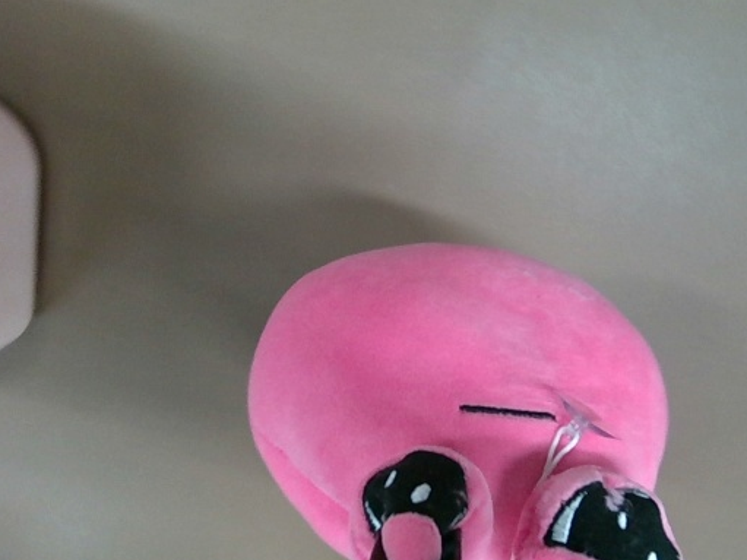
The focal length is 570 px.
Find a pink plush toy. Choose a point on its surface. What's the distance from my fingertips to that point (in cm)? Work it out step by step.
Where the fingertips would meet: at (419, 556), depth ≈ 16.4 cm
Pink plush toy: at (442, 388), depth ≈ 22.1 cm
Ahead = object depth − fingertip depth = 22.1 − 16.4 = 5.7 cm
Right of the fingertips ≈ 0.5 cm
Down from the fingertips ≈ -4.5 cm
Distance = √(ahead² + right² + down²) = √(5.7² + 0.5² + (-4.5)²) = 7.3 cm
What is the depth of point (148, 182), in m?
0.416
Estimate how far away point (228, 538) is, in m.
0.543
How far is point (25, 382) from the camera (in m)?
0.481
